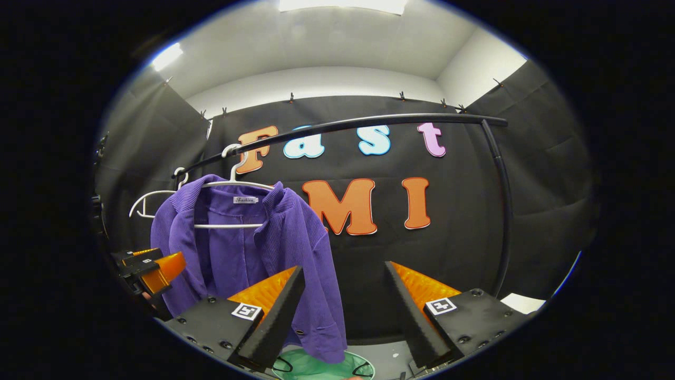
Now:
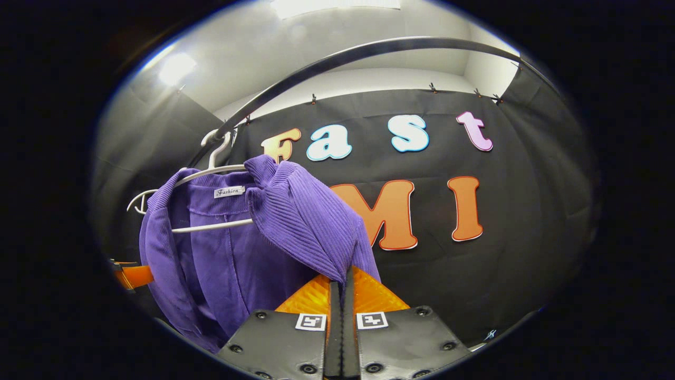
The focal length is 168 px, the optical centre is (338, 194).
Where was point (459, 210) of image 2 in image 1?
[410, 205]
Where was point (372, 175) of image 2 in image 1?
[340, 173]
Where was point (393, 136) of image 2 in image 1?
[360, 140]
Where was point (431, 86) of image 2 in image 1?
[401, 95]
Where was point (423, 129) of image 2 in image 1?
[386, 135]
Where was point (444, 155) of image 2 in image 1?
[402, 159]
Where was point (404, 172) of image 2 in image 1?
[368, 172]
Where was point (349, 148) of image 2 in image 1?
[322, 148]
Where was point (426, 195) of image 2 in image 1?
[385, 191]
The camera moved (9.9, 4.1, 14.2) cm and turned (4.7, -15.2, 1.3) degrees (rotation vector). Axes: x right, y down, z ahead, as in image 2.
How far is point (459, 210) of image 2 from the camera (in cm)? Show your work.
Same point in image 1: (410, 205)
Lens distortion: too large to triangulate
Depth ≈ 61.9 cm
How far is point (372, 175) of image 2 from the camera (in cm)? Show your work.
Same point in image 1: (340, 173)
Lens distortion: small
With the camera's turn undone = (340, 173) rotated by (-4.7, 15.2, -1.3) degrees = (385, 186)
Disparity in x = 385 - 372 = 13 px
Pixels from centre = 385 - 338 = 47 px
Depth = (focal length · move right - pixels from centre · move ahead) / disparity = (168 · 9.9 - 47 · 14.2) / 13 = (1663.2 - 667.4) / 13 = 995.8 / 13 = 76.6 cm
